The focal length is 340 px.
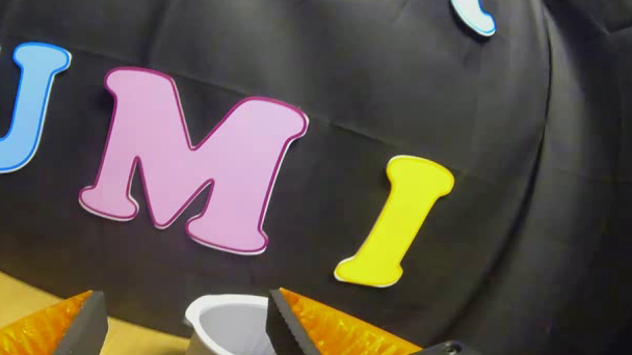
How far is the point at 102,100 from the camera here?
47.9cm

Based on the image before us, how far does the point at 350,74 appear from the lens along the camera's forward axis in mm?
582

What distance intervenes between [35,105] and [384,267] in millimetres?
781

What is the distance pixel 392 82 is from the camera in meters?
0.603

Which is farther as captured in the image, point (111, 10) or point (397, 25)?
point (397, 25)

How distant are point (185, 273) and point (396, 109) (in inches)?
21.04

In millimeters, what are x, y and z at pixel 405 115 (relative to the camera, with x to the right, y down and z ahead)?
(180, -126, 621)

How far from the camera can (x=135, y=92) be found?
1.602 ft

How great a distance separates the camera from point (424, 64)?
24.22 inches

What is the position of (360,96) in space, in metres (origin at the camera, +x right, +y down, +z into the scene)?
(0.087, -0.162, 0.593)

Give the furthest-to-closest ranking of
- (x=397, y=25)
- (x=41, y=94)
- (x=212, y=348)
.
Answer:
(x=397, y=25) → (x=41, y=94) → (x=212, y=348)

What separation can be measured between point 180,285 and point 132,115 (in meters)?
0.390

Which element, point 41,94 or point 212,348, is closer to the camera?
point 212,348

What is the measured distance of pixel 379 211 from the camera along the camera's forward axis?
64.6 centimetres

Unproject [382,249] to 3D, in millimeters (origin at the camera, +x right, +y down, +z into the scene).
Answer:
(141, 161, 655)

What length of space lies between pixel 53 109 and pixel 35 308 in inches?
19.45

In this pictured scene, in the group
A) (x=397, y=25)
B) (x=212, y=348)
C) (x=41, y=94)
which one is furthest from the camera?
(x=397, y=25)

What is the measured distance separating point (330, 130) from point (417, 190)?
0.747ft

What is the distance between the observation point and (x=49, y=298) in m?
0.534

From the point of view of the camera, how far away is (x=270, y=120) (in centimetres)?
55.8

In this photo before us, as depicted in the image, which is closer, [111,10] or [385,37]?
[111,10]

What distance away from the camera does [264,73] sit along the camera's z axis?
543 mm

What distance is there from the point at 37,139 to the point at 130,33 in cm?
29.5
